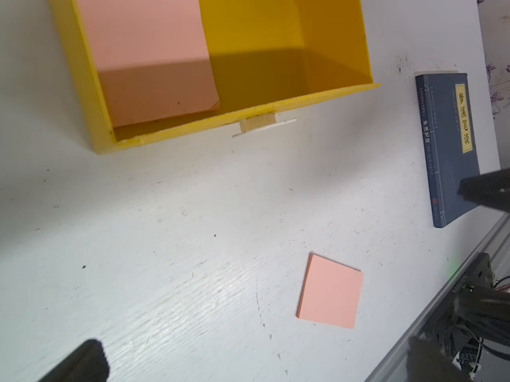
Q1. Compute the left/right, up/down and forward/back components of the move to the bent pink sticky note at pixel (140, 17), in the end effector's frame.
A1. Move the gripper 0.075 m to the left, 0.090 m up and 0.145 m forward.

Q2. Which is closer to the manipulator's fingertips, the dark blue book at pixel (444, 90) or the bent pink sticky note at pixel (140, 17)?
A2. The bent pink sticky note, it's closer.

